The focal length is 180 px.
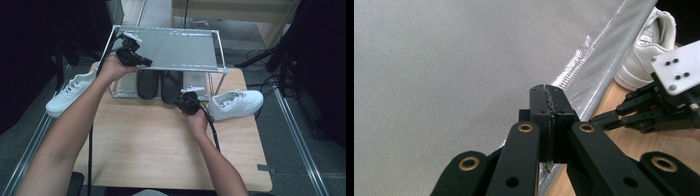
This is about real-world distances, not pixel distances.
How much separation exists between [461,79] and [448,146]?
2.26 inches

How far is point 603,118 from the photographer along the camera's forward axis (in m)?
0.269

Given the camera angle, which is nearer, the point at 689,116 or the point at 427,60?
the point at 427,60

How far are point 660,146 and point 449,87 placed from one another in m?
0.359

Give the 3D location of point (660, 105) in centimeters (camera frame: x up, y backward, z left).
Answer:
(-0.9, -23.8, -18.1)

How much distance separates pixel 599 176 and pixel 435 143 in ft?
0.405

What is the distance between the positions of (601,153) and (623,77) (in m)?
0.338

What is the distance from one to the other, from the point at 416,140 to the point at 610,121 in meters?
0.242

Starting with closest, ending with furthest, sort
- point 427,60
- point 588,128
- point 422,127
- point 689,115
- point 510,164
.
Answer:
point 510,164 → point 588,128 → point 422,127 → point 427,60 → point 689,115

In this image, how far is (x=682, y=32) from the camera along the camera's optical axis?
1.738 feet

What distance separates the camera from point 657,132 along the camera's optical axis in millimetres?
247

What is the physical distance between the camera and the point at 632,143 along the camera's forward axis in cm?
31.1

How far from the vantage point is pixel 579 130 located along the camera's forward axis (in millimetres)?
71

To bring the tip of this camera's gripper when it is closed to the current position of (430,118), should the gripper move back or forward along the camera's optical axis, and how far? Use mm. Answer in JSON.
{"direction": "forward", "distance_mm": 29}

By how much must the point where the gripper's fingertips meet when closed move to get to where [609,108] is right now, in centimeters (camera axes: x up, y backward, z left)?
(-1.9, -22.8, -14.8)

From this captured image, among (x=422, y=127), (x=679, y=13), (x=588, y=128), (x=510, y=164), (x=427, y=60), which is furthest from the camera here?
(x=679, y=13)

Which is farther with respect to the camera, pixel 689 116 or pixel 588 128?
pixel 689 116

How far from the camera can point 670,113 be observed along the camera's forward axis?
221 mm

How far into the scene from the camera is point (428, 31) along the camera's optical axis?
0.168 metres

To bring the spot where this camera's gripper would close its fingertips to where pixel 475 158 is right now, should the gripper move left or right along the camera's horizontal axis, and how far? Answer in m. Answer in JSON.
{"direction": "left", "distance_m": 0.027}

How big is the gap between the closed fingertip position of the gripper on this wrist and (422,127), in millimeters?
96

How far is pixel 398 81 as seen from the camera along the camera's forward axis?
147 mm

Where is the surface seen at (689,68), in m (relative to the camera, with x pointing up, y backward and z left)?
(0.031, -0.187, -0.172)

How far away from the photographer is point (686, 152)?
1.031 feet

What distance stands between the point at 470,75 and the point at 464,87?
13mm

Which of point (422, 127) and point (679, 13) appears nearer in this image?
point (422, 127)

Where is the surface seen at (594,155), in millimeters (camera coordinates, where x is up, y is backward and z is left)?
(-19, -57, -22)
